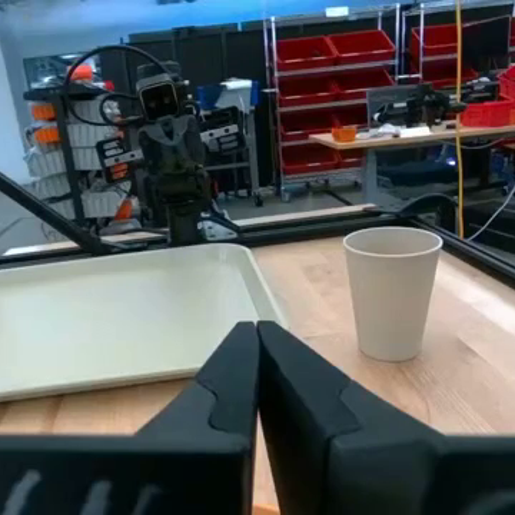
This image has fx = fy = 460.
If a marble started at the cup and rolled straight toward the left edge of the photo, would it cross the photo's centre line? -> yes
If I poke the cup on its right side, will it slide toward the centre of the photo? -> yes
